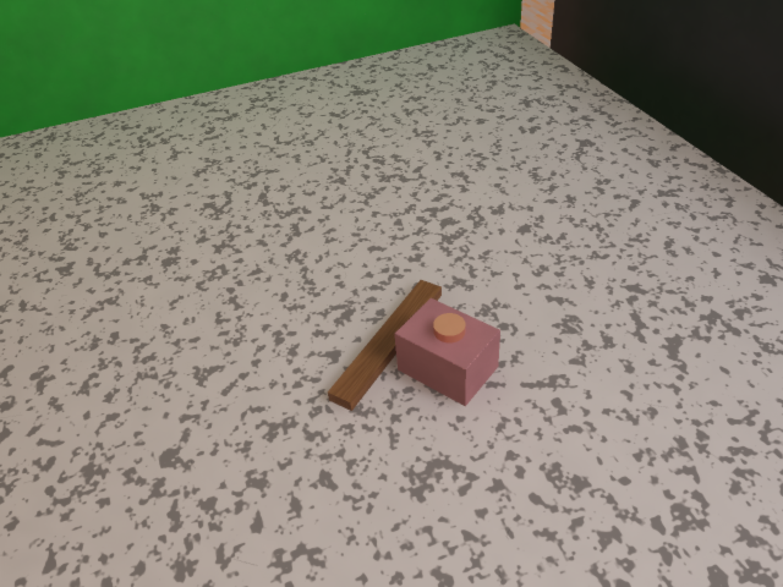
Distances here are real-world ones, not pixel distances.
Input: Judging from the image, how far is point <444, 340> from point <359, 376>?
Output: 8.2 cm
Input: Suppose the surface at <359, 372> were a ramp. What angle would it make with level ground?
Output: 0 degrees
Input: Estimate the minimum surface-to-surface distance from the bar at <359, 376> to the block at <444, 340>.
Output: 1.1 cm
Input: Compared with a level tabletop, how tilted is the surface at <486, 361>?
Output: 90 degrees
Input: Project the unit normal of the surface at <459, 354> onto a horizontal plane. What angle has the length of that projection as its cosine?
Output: 90 degrees
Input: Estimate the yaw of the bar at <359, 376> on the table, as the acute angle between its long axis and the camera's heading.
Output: 35 degrees
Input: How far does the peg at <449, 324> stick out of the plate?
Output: 0.8 cm
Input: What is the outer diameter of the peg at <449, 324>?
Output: 2.6 cm
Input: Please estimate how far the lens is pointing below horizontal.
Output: 43 degrees
